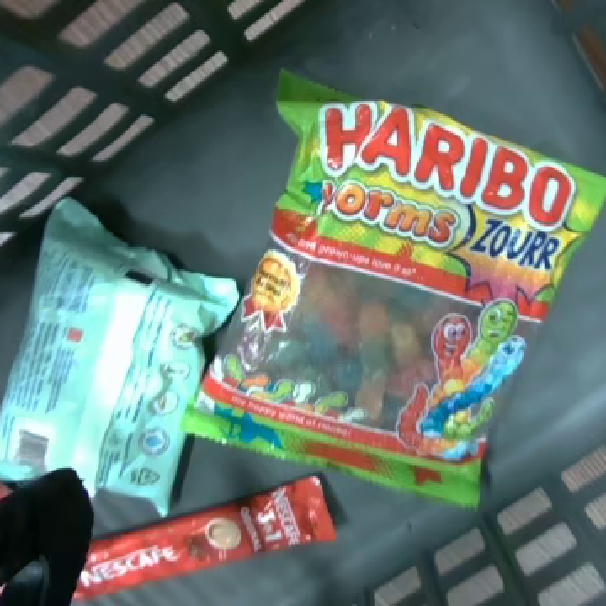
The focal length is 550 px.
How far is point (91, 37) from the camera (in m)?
0.14
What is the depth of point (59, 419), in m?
0.22
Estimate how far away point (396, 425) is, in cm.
23.9
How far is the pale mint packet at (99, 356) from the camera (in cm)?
21.4
